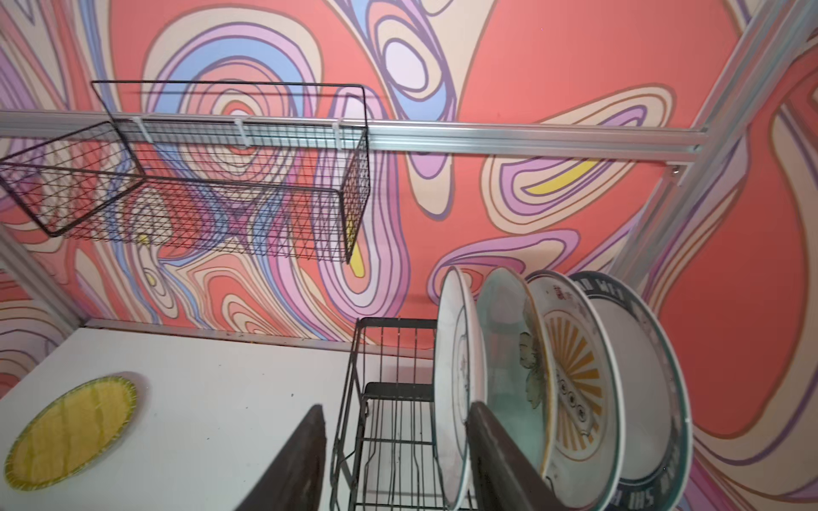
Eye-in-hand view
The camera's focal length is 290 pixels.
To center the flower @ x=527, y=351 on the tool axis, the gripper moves 4in to the right and 4in down.
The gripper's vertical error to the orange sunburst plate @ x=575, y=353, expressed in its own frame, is 4in down.
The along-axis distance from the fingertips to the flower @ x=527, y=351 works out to 5in.
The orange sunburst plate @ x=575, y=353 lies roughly 9in from the fingertips.
